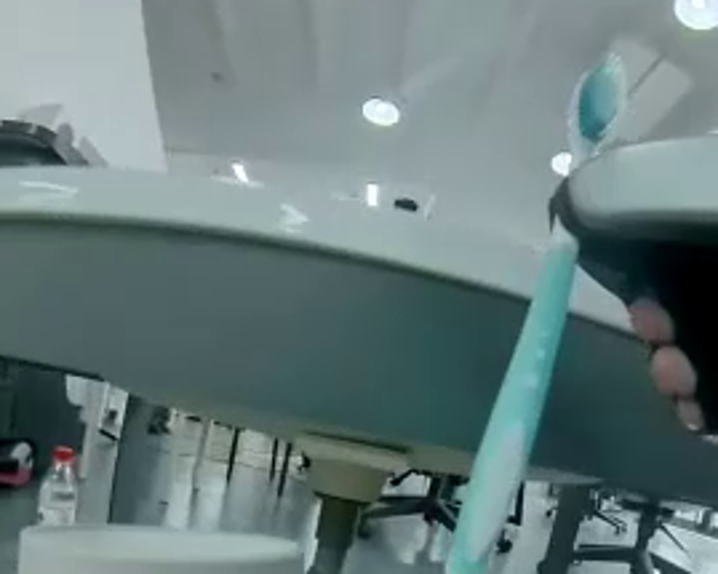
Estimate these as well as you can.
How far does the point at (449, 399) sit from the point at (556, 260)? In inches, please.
Roughly 3.5 inches.
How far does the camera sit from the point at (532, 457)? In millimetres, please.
Close to 171 millimetres.
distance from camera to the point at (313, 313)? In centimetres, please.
Its depth is about 19.2 centimetres.
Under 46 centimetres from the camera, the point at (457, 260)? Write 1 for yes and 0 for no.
1
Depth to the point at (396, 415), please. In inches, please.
About 7.0 inches from the camera.
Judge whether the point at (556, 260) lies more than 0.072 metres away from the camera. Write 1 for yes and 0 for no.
1
